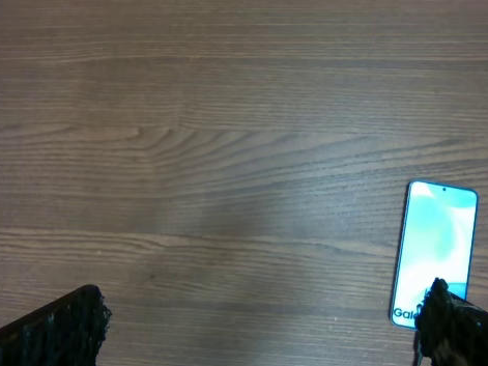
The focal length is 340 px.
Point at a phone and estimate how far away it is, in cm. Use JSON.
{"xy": [441, 205], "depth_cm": 36.5}
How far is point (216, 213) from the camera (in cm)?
37.9
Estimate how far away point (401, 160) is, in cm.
38.0
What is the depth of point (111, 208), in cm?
38.3
